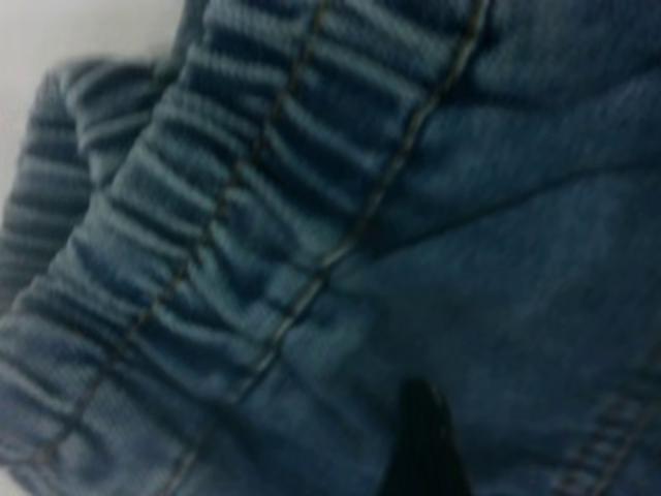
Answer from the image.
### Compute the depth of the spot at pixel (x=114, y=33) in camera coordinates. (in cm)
15.5 cm

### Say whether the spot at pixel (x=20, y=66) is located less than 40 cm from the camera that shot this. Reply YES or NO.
YES

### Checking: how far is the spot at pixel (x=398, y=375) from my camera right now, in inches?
5.7 in

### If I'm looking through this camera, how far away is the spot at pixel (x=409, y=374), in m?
0.144 m

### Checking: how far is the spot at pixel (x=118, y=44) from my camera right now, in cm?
15.5 cm

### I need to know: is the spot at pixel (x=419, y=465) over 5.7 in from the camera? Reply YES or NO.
NO

